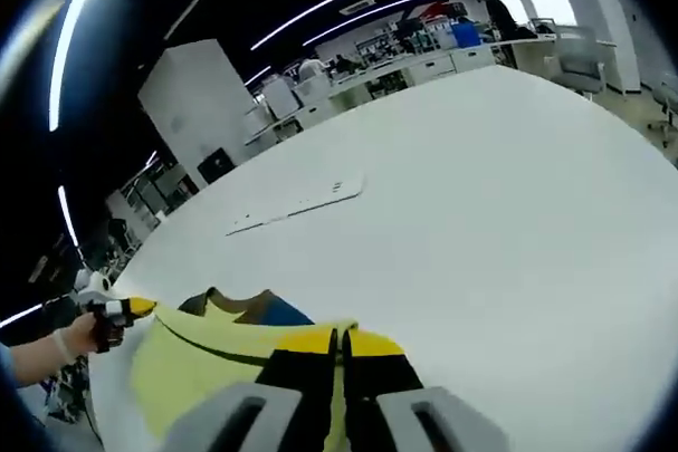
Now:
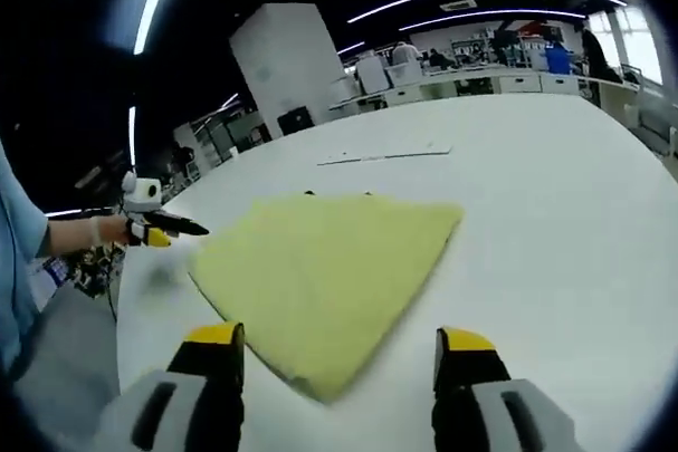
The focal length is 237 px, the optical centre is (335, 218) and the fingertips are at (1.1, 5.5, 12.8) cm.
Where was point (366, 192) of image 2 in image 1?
[266, 288]
